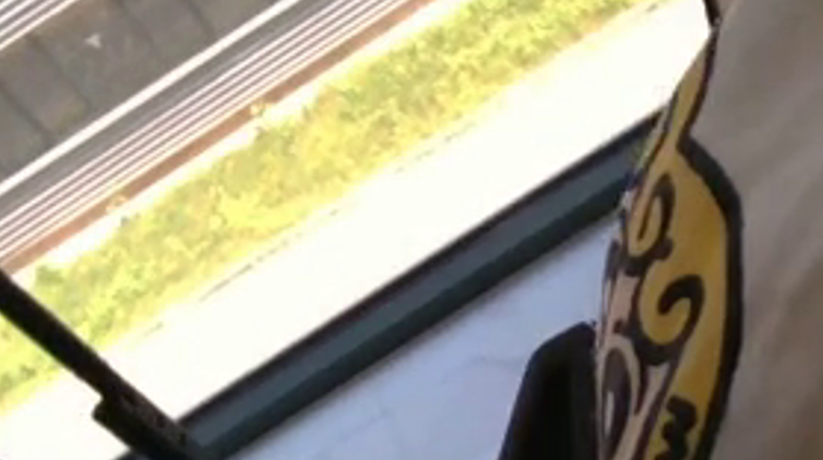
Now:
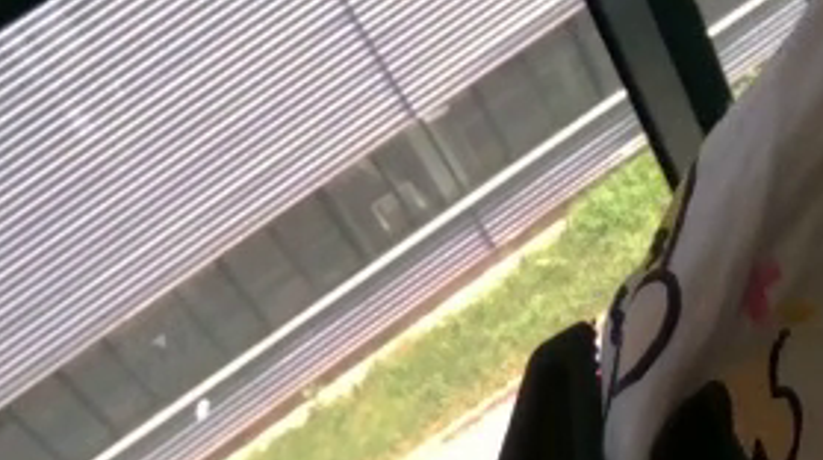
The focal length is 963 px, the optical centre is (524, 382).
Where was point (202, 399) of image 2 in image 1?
[141, 109]
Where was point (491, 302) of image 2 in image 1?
[451, 26]
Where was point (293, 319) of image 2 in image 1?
[239, 28]
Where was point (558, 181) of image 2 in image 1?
out of view
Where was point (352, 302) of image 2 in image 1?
[302, 14]
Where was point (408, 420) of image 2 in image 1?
[359, 146]
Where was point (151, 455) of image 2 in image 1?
[89, 165]
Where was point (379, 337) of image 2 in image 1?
[331, 55]
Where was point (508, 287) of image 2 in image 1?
[471, 11]
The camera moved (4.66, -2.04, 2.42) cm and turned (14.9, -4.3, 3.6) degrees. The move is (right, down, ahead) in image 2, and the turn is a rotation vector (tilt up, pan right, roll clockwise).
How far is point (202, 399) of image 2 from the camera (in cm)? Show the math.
Match in image 1: (141, 109)
Lens distortion: small
Without the rotation = (141, 109) rotated by (-14.9, 4.3, -3.6) degrees = (227, 391)
Shift in x = 227 − 202 = 25 px
Pixels from centre = 227 − 524 = -297 px
Depth = (focal length × move right − pixels from centre × move ahead) ÷ shift = (963 × 4.66 − (-297) × 2.42) ÷ 25 = (4487.58 − (-718.74)) ÷ 25 = 5206.32 ÷ 25 = 208.3 cm
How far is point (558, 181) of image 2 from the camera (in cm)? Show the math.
Match in image 1: out of view, so can't triangulate
Estimated depth ≈ 221.3 cm
